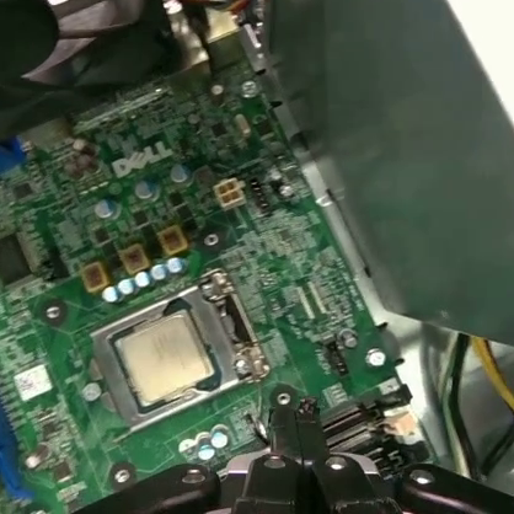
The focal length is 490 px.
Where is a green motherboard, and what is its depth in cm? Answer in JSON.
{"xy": [151, 280], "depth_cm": 21.0}
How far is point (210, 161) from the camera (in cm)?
21.9
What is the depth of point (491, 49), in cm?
7.8
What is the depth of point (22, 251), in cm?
21.0
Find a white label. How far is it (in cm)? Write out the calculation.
Location: (32, 381)
Opposite edges: (17, 389), (49, 376)
Size in pixels = √((49 - 17)² + (389 - 376)²) = 35 px
True size ≈ 1.5 cm
Depth = focal length × true size / size in pixels = 490 × 1.5 / 35 = 21.0 cm
